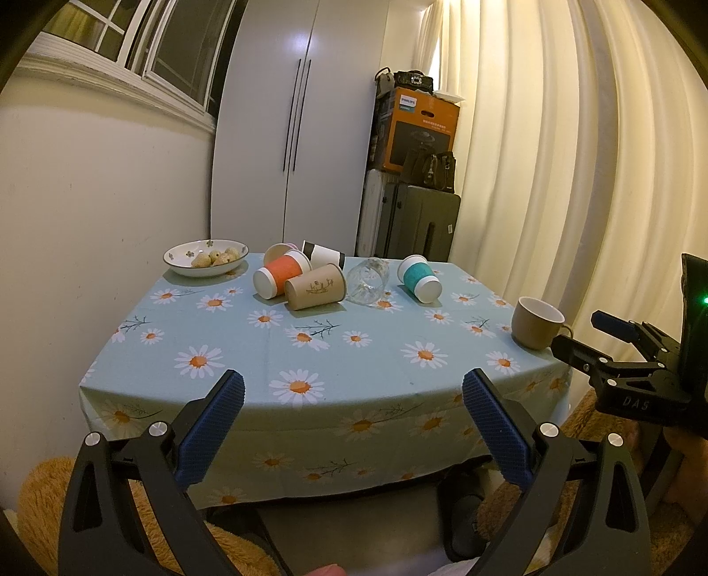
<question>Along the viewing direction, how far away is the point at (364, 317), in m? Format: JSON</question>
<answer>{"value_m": 0.463}</answer>
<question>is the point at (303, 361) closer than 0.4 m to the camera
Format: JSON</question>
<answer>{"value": true}</answer>
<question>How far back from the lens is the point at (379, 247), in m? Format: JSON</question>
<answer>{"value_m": 1.658}</answer>
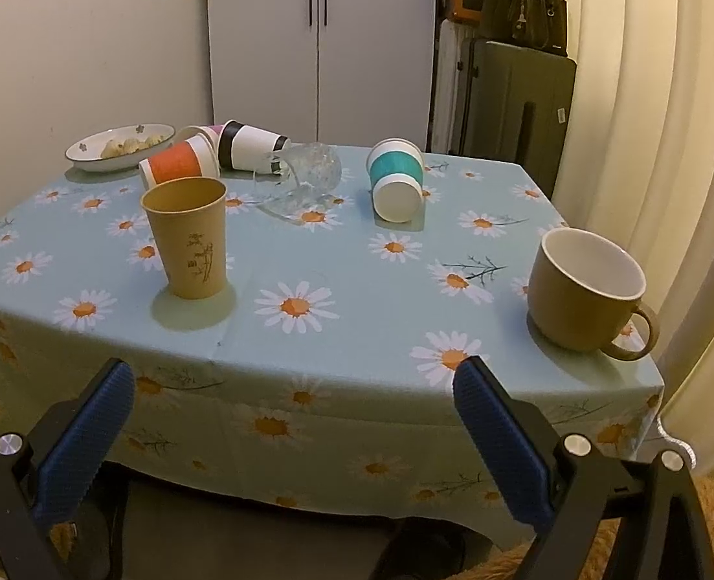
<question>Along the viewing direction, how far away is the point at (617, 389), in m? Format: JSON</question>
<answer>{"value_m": 0.267}</answer>
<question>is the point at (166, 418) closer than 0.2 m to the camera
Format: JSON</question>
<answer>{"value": false}</answer>
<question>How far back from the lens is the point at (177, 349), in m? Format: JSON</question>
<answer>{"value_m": 0.272}</answer>
